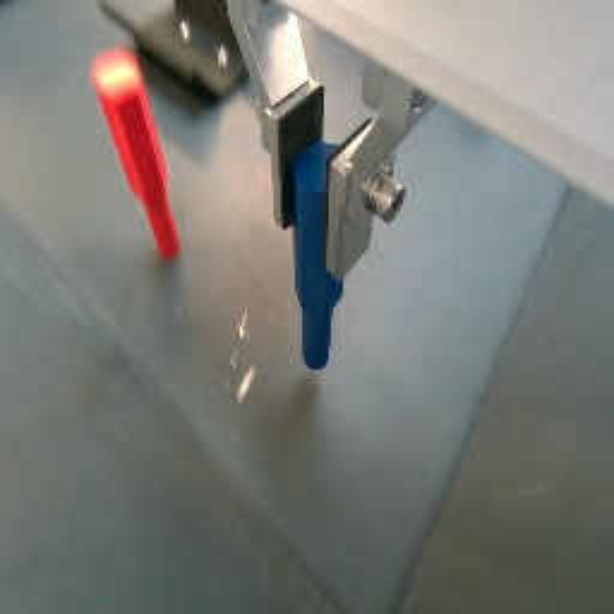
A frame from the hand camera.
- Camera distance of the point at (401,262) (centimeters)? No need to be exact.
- around 27 centimeters
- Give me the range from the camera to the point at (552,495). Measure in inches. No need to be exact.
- around 6 inches
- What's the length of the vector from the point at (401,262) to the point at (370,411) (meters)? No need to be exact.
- around 0.09 meters
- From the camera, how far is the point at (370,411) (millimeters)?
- around 222 millimeters
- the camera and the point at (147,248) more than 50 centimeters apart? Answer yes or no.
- no
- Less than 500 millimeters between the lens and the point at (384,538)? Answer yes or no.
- yes
